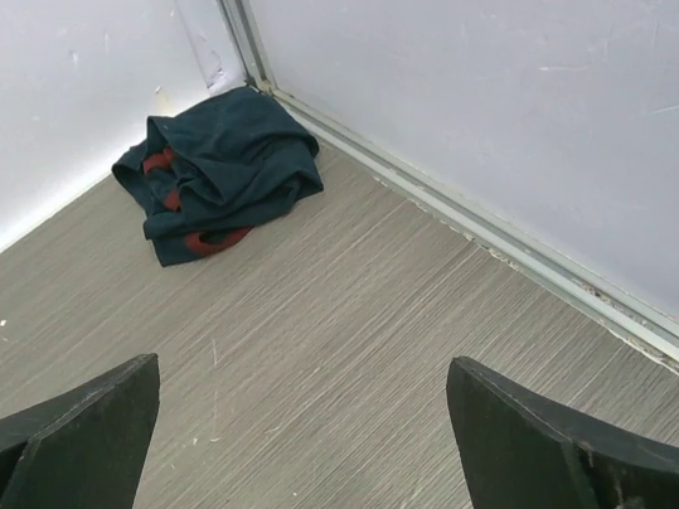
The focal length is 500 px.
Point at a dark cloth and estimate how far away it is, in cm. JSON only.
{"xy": [222, 174], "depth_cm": 46.2}
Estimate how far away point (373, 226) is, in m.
0.476
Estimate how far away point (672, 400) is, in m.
0.337
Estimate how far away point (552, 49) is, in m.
0.318
